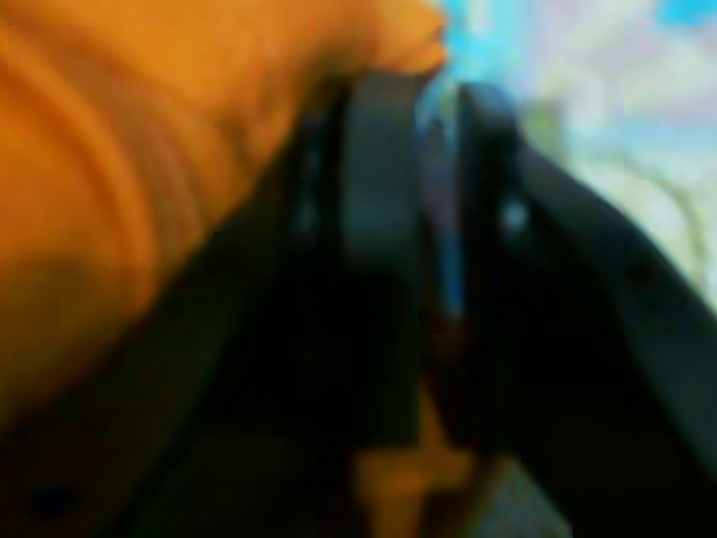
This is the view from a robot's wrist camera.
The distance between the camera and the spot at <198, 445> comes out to 0.071 meters.
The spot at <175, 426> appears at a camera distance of 0.068 meters.
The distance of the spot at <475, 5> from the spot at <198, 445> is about 0.079 meters.
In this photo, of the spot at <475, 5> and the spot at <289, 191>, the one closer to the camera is the spot at <289, 191>.
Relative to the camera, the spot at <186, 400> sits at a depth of 0.071 meters.
